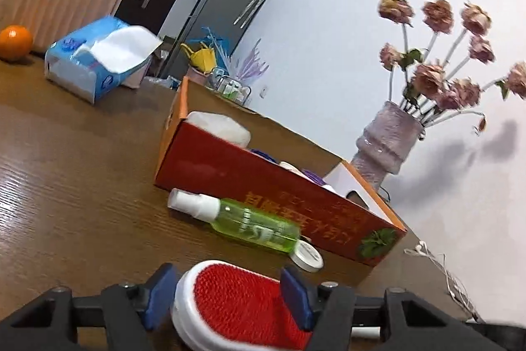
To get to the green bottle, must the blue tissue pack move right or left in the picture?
Right
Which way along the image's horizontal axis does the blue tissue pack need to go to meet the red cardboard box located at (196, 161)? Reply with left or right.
Right
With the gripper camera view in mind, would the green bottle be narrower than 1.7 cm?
Nope
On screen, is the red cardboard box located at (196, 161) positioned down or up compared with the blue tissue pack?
Down
